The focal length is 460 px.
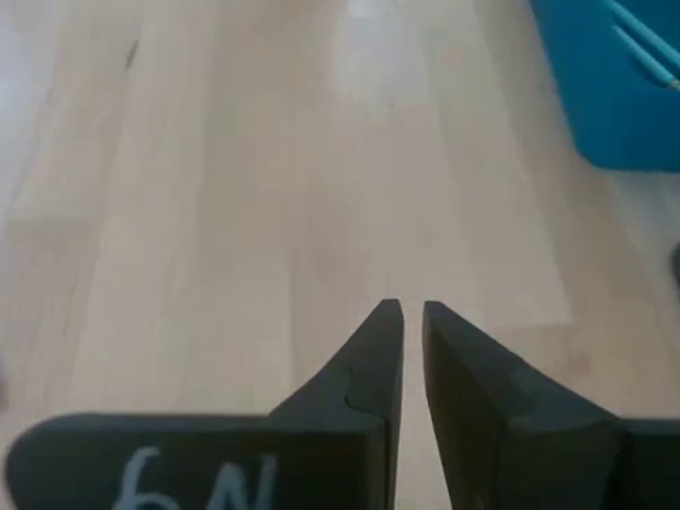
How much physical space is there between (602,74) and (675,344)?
0.15 metres

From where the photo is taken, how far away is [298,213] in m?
0.24

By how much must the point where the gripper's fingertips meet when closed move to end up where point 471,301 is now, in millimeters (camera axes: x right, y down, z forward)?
(47, 5, 115)

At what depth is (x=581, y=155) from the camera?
271 mm

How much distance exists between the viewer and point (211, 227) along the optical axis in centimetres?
23.9

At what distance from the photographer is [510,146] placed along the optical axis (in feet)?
0.90

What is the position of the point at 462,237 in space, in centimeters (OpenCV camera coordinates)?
(6.6, -1.0, 24.1)

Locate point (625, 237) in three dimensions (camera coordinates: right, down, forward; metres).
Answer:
(0.159, -0.010, 0.244)

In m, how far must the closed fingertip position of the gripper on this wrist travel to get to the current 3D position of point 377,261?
0.12

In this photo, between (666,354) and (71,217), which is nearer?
(666,354)

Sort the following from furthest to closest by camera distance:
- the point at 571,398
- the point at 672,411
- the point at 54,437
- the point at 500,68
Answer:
the point at 500,68, the point at 672,411, the point at 571,398, the point at 54,437

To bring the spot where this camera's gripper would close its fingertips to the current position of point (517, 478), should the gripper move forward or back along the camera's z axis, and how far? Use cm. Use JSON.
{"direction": "back", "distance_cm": 5.3}

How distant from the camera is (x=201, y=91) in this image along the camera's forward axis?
0.933ft

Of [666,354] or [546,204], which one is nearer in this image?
[666,354]

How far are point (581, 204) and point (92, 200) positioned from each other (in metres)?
0.27

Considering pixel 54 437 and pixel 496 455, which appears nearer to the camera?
pixel 54 437

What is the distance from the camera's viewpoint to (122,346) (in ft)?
0.68

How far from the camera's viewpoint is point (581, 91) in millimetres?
261

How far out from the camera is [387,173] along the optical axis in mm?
259

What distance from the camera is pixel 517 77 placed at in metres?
0.30

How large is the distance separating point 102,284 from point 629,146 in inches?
11.27

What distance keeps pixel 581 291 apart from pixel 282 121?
19.2cm

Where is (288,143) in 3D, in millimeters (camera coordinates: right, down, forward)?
(-29, -64, 267)

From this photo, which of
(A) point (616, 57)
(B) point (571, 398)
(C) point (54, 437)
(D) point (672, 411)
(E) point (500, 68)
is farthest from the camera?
(E) point (500, 68)

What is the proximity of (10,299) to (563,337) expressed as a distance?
25.8cm

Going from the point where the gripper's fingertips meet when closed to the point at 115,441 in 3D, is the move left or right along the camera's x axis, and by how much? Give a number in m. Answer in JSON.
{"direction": "left", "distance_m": 0.035}

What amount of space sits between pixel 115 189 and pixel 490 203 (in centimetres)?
20.2
